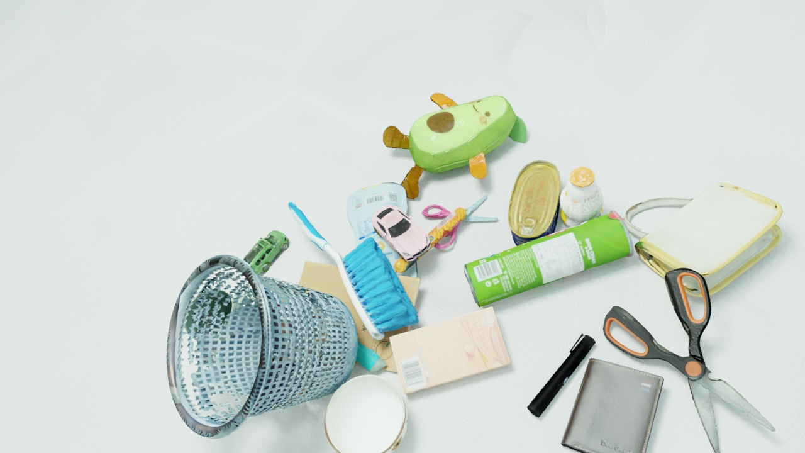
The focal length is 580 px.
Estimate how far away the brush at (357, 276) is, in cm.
91.0
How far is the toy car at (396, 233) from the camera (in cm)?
91.5
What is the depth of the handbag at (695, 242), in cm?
82.5
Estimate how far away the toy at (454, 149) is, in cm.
101.7
